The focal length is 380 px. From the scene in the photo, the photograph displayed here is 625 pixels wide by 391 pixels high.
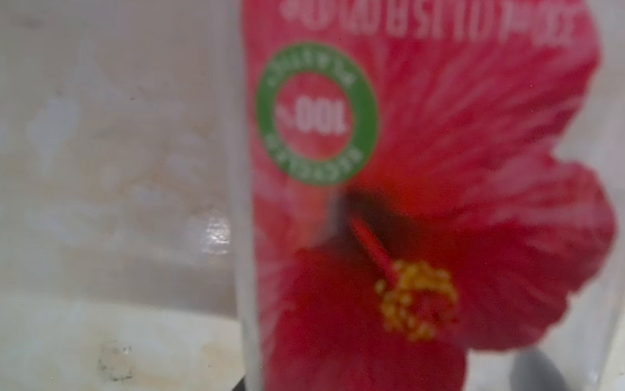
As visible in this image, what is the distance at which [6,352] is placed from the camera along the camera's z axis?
125 millimetres

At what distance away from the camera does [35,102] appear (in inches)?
3.78

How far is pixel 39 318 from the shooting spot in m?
0.120

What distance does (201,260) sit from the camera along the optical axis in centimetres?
10.9

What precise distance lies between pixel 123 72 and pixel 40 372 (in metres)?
0.084

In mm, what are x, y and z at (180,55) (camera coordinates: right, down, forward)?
(-27, -29, 89)

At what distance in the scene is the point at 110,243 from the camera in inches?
4.31

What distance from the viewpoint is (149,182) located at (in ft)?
0.333

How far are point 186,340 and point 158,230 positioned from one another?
0.033 meters

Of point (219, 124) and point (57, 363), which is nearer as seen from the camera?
point (219, 124)

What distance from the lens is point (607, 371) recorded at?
0.118 metres

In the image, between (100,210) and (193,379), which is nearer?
(100,210)

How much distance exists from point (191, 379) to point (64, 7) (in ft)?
0.310

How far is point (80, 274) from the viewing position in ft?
0.373

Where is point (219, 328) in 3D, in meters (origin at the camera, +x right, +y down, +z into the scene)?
(-0.024, 0.034, 0.118)

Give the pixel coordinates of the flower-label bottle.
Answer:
[412, 184]

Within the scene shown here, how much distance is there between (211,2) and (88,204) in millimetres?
54
